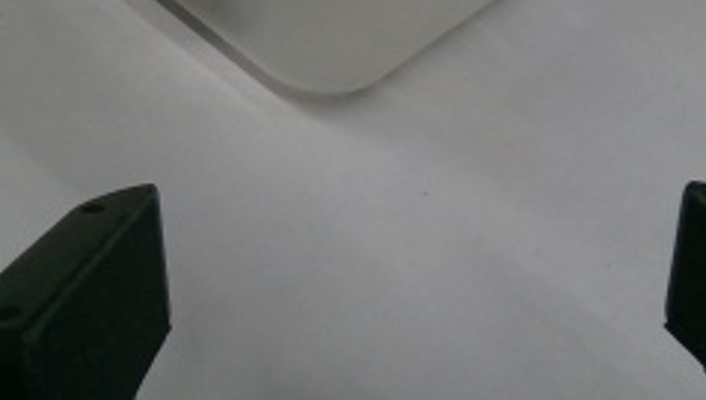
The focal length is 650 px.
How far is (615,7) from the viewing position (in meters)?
0.245

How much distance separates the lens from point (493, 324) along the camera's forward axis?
148 millimetres

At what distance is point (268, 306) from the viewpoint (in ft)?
0.450

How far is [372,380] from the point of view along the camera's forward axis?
0.436 feet

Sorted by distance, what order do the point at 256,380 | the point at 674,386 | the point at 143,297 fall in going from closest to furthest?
the point at 143,297, the point at 256,380, the point at 674,386

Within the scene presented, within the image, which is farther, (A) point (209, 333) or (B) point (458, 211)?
(B) point (458, 211)

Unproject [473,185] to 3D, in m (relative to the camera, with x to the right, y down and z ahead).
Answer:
(0.032, -0.004, 0.172)

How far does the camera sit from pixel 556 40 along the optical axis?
22.2 cm

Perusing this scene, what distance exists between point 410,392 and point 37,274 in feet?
0.278

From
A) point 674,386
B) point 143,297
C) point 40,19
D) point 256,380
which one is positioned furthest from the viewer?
point 40,19

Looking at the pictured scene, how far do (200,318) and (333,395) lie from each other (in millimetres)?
31

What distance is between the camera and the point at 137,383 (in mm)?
83

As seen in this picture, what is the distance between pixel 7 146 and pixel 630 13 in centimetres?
21.9

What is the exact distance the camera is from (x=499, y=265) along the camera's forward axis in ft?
0.520

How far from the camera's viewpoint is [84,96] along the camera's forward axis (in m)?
0.159

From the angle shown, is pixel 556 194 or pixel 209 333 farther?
pixel 556 194

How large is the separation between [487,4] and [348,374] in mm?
147

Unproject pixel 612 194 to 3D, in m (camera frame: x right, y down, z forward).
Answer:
(0.074, -0.002, 0.183)

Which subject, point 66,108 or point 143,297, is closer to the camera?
point 143,297

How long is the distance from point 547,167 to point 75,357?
0.475ft

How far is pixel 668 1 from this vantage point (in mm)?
259

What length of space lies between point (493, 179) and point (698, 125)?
88mm

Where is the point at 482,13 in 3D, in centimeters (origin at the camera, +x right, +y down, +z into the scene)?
(4.5, -6.5, 22.1)
